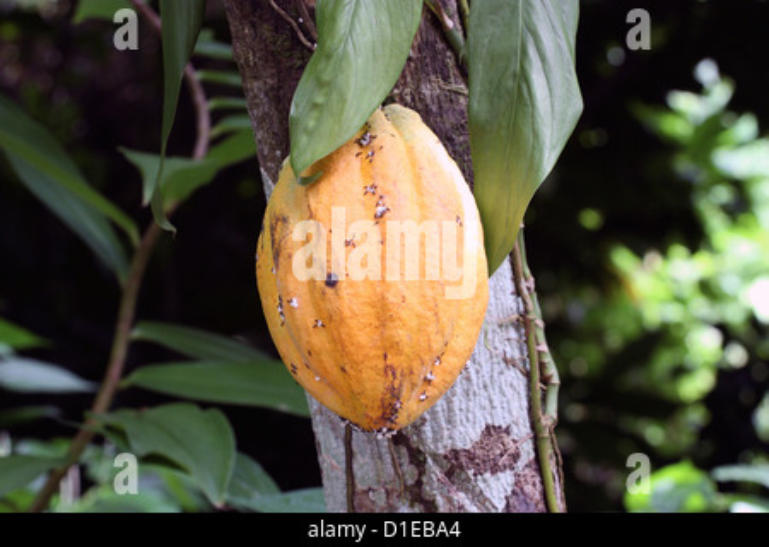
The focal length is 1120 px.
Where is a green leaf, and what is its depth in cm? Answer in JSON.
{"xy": [226, 383], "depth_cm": 83.4}
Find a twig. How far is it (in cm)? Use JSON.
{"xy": [547, 364], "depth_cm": 61.4}
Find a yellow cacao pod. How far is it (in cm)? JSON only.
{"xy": [376, 272], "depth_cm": 50.5}
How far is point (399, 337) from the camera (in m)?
0.511
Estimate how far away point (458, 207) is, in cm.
51.9
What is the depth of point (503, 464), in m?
0.610
